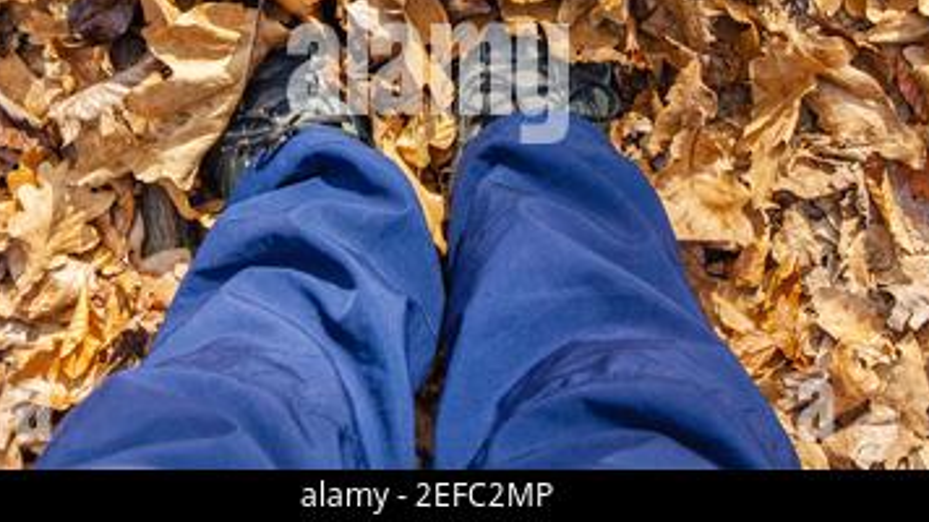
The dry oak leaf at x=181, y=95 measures 7.6cm across.
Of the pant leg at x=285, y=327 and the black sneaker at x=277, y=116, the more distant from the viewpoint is the black sneaker.
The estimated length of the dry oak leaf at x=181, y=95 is 14.5cm.
